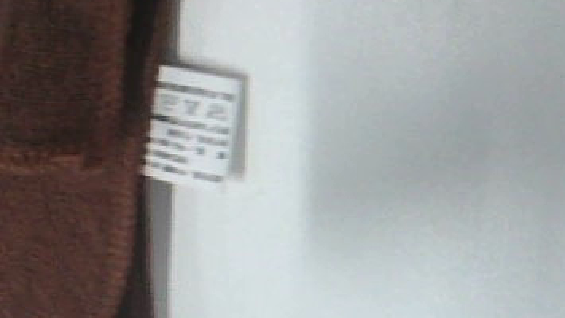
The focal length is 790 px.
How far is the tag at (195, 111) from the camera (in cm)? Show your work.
Real span ≈ 2.7 cm
Edges: (184, 184), (202, 71)
Apparent span = √((202 - 184)² + (184 - 71)²) = 114 px
Distance = focal length × real span / apparent span = 790 × 2.7 / 114 = 18.7 cm
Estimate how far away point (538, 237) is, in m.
0.152
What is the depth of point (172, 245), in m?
0.196
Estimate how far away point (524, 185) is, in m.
0.150
